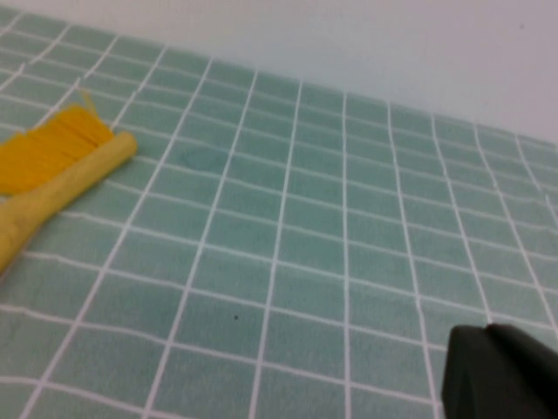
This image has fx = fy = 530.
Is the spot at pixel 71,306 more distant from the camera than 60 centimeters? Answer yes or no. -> no
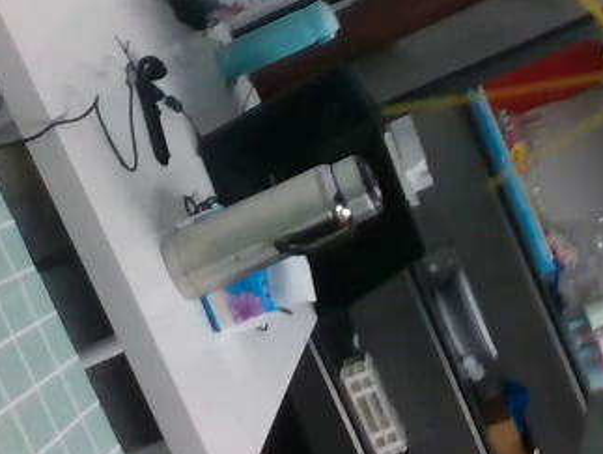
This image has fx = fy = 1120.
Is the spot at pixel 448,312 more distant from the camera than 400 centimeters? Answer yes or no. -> no
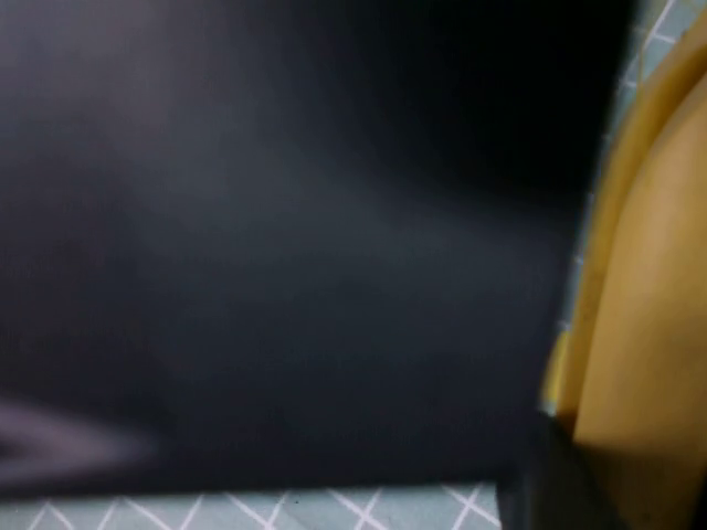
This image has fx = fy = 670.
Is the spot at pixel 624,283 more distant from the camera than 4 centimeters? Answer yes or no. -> yes
